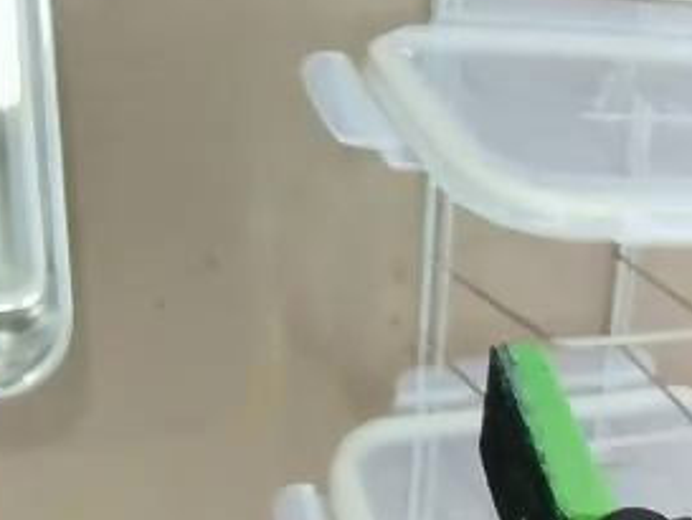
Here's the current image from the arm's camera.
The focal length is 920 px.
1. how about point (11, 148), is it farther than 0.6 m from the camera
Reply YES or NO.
NO
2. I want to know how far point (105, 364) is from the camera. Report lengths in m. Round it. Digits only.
0.36
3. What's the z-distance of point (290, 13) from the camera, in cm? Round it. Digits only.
34
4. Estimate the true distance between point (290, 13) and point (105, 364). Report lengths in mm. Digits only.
157
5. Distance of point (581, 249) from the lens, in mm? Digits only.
397
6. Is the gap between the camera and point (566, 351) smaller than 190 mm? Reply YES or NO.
NO
